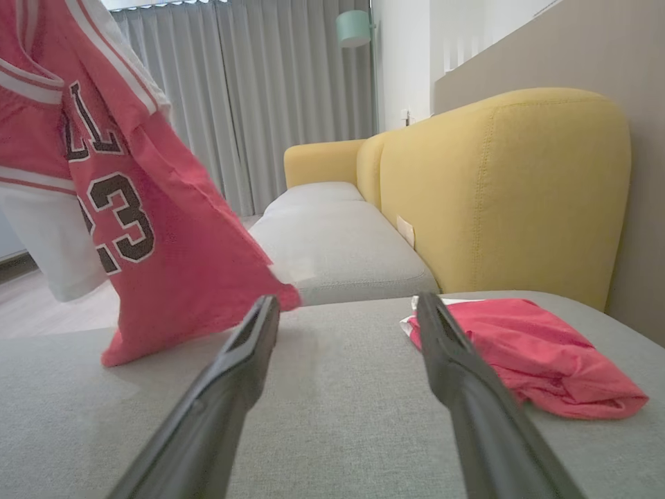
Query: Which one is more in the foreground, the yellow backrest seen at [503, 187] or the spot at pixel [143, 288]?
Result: spot at pixel [143, 288]
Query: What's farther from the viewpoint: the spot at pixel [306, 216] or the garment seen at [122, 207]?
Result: spot at pixel [306, 216]
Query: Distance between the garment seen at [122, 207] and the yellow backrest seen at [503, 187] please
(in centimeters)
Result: 56.3
